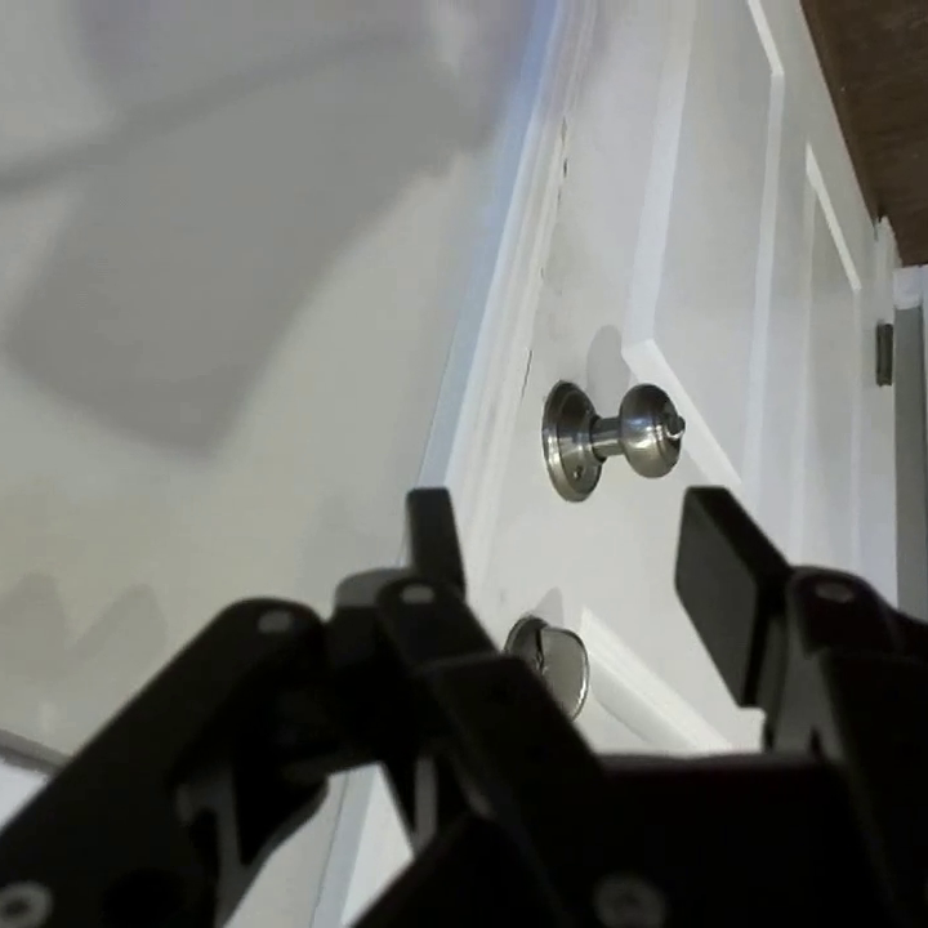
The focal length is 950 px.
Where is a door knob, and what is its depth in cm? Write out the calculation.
Position in the image: (639, 436)
Edges: (543, 440), (679, 444)
Span in pixels = √((679 - 543)² + (444 - 440)²) = 136 px
Actual span ≈ 7.5 cm
Distance = focal length × actual span / span in pixels = 950 × 7.5 / 136 = 52.4 cm
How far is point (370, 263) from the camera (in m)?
0.402
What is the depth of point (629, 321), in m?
0.656
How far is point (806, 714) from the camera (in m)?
0.108
